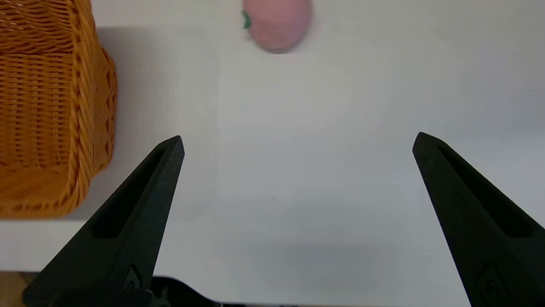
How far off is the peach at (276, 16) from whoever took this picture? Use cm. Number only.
34.6
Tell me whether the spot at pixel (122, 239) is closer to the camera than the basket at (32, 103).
Yes
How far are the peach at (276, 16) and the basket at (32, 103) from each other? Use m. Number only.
0.316
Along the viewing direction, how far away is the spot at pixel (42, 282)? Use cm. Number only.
5.9
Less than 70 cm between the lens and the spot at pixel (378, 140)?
Yes
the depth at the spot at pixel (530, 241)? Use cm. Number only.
8.0
